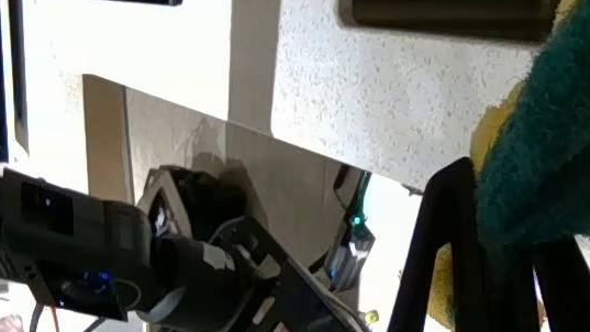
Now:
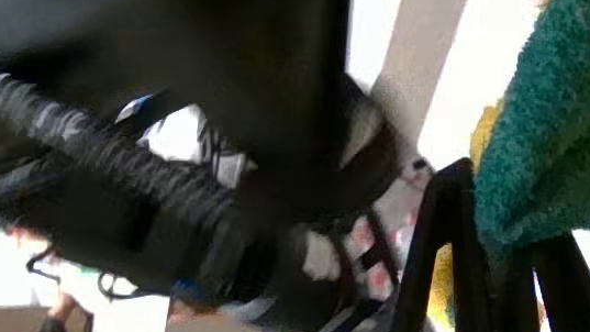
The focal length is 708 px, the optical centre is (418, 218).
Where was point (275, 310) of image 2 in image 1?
[184, 303]
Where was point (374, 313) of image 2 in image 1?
[272, 291]
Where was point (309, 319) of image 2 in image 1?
[219, 307]
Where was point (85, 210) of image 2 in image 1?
[14, 226]
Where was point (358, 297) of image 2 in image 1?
[256, 281]
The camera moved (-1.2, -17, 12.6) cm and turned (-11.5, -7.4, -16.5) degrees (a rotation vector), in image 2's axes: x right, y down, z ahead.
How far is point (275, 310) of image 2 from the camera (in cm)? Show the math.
Same point in image 1: (184, 303)
Lens distortion: small
Without the rotation = (184, 303) rotated by (11.5, 7.4, 16.5) degrees = (286, 107)
Disparity in y = 107 − 310 = -203 px
Pixels from centre = 107 − 218 = -111 px
Depth = (focal length × move down − pixels from centre × move ahead) / disparity = (708 × (-17) − (-111) × 12.6) / (-203) = (-12036 − (-1398.6)) / (-203) = -10637.4 / (-203) = 52.4 cm
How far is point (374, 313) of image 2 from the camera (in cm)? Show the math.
Same point in image 1: (272, 291)
Lens distortion: small
Without the rotation = (272, 291) rotated by (11.5, 7.4, 16.5) degrees = (370, 119)
Disparity in y = 119 − 313 = -194 px
Pixels from centre = 119 − 218 = -99 px
Depth = (focal length × move down − pixels from centre × move ahead) / disparity = (708 × (-17) − (-99) × 12.6) / (-194) = (-12036 − (-1247.4)) / (-194) = -10788.6 / (-194) = 55.6 cm
